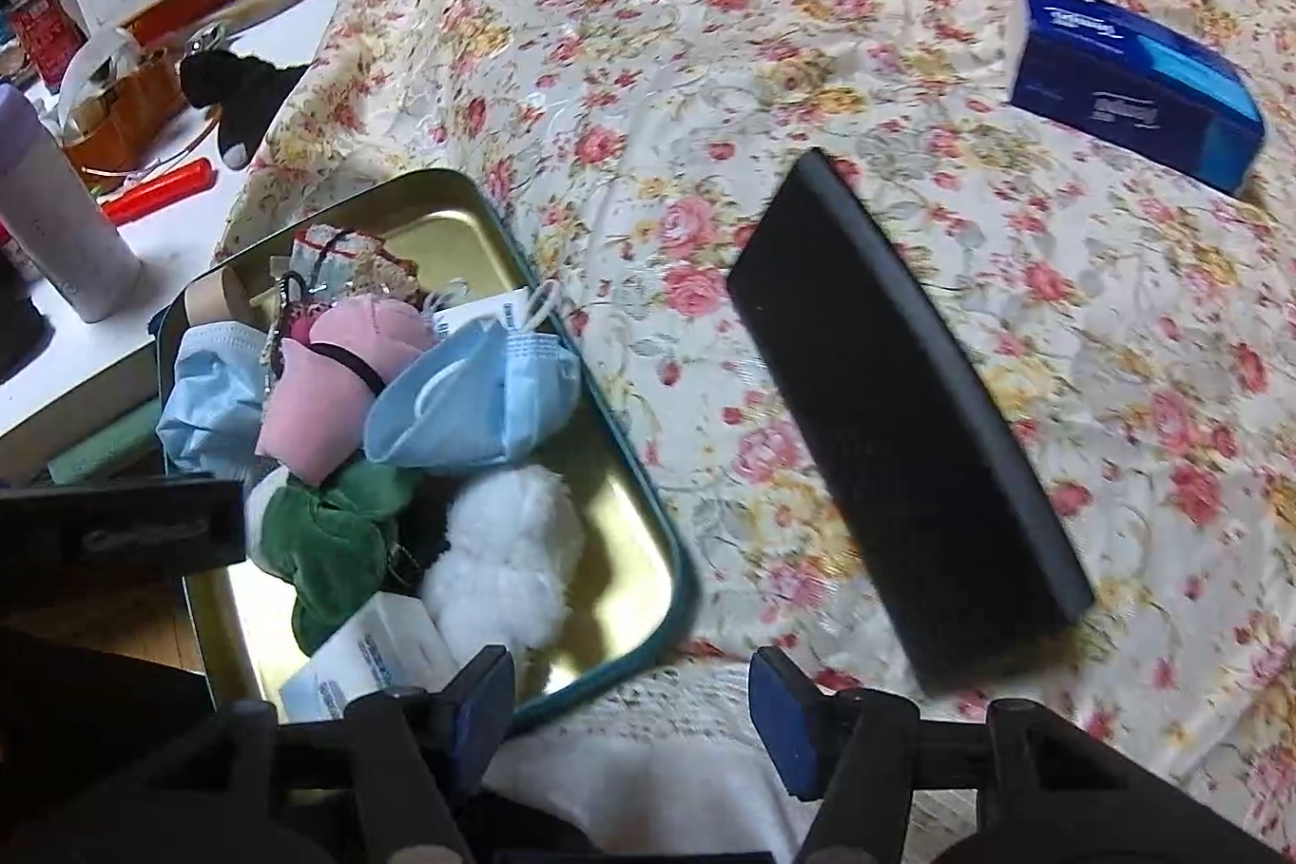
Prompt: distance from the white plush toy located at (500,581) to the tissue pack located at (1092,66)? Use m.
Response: around 0.370 metres

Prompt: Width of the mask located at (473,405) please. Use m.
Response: around 0.074 metres

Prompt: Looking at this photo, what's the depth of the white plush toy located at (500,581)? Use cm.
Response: around 24.5 centimetres

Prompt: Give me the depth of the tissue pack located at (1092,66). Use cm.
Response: around 25.5 centimetres

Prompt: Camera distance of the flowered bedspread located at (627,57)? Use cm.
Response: around 32.3 centimetres

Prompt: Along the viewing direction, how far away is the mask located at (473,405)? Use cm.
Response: around 24.6 centimetres

